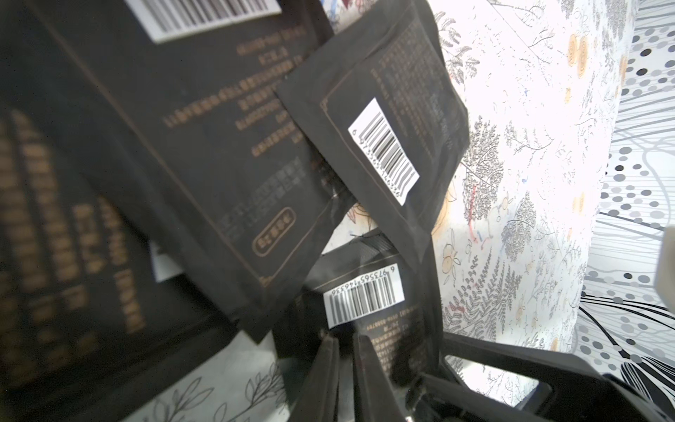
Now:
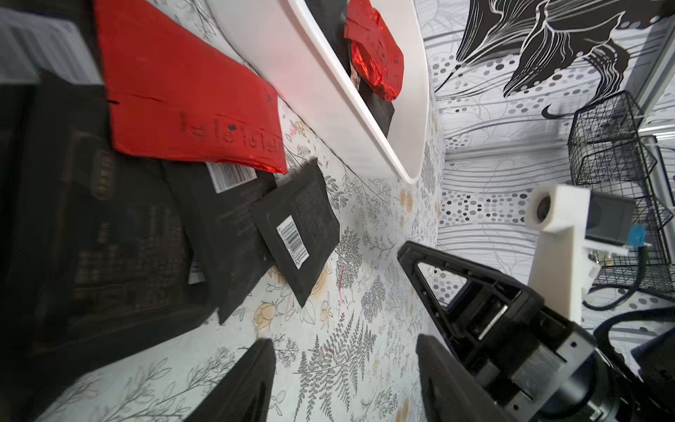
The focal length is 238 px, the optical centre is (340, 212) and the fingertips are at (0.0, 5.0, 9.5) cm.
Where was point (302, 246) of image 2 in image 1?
[404, 161]
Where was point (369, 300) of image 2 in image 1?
[513, 231]
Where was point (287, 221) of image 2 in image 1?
[369, 113]
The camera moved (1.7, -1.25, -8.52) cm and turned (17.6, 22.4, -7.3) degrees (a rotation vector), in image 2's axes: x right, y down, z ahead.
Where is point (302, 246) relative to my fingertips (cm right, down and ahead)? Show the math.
Match in image 1: (404, 161)
Lens distortion: small
Without the rotation = (404, 161) rotated by (-17.6, -22.4, 7.3) degrees = (310, 238)
Parallax in x = 310 − 302 = 8 px, too small to triangulate
Depth ≈ 18.3 cm
Right of the camera ≈ -3.0 cm
Down from the camera ≈ 2.4 cm
From the fingertips = (right, down, depth) − fingertips = (-3.0, 2.4, 18.3) − (0.0, 5.0, 9.5) = (-3.0, -2.6, 8.8) cm
Is that point where the fingertips would close? no
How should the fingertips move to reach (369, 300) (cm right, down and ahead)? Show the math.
Match in image 1: (513, 231)
Lens distortion: small
Without the rotation = (513, 231) rotated by (-17.6, -22.4, 7.3) degrees = (398, 314)
Parallax in x = 398 − 369 = 29 px
Pixels from centre = 398 − 340 = 58 px
Depth = (focal length × move right − pixels from centre × move ahead) / parallax = (238 × 1.7 − 58 × (-8.52)) / 29 = (404.6 − (-494.16)) / 29 = 898.76 / 29 = 31.0 cm
Right of the camera ≈ 3.8 cm
Down from the camera ≈ 10.8 cm
From the fingertips = (right, down, depth) − fingertips = (3.8, 10.8, 31.0) − (0.0, 5.0, 9.5) = (3.8, 5.8, 21.5) cm
Is that point where the fingertips would close? no
